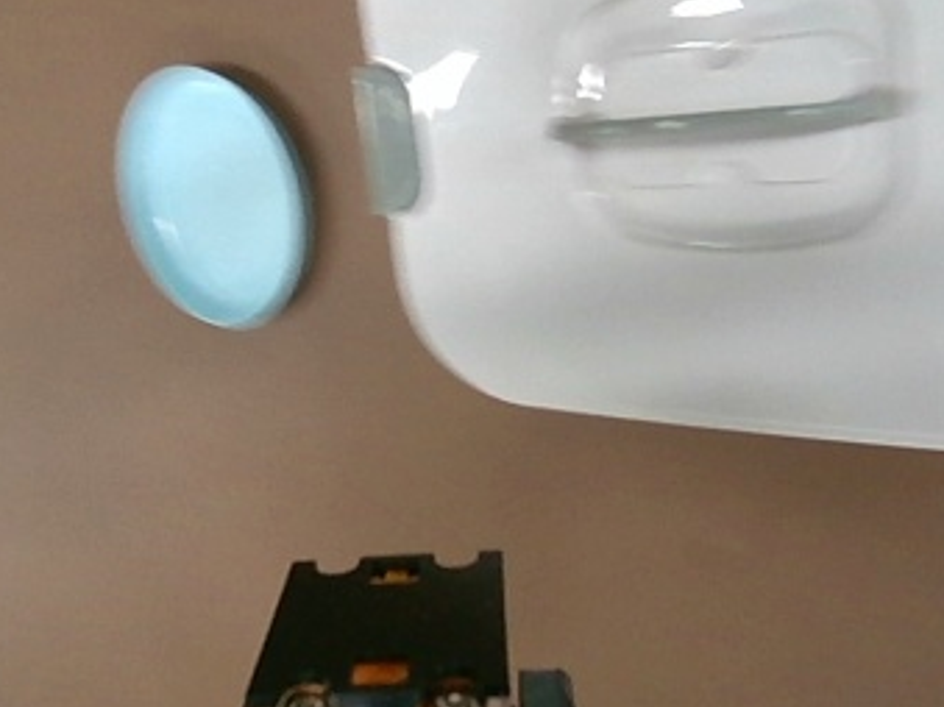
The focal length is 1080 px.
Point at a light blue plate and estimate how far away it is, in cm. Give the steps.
Location: (213, 196)
Edge pixels: (191, 67), (234, 325)
Span in pixels = sqrt((234 - 191)^2 + (325 - 67)^2) = 262 px
Actual span: about 18.5 cm
Distance = focal length * actual span / span in pixels = 1080 * 18.5 / 262 = 76.3 cm
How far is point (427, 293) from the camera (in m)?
0.483
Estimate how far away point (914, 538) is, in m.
0.542
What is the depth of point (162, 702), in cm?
102.9
